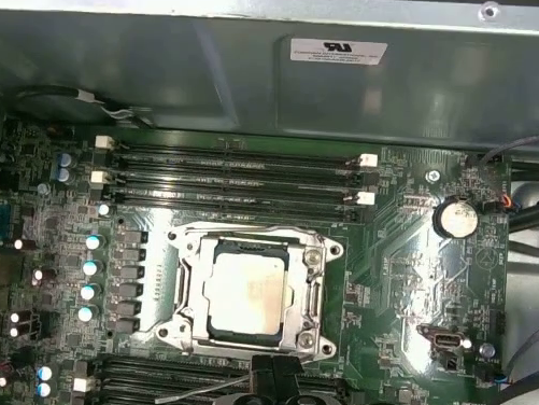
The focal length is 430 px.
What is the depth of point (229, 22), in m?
0.11
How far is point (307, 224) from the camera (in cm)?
24.8
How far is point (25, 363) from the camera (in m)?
0.25
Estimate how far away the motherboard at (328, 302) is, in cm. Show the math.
Real size ≈ 29.0 cm
Opposite edges: (9, 291), (502, 309)
Apparent size = √((502 - 9)² + (309 - 291)²) = 493 px
Distance = focal length · real size / apparent size = 430 · 29.0 / 493 = 25.3 cm
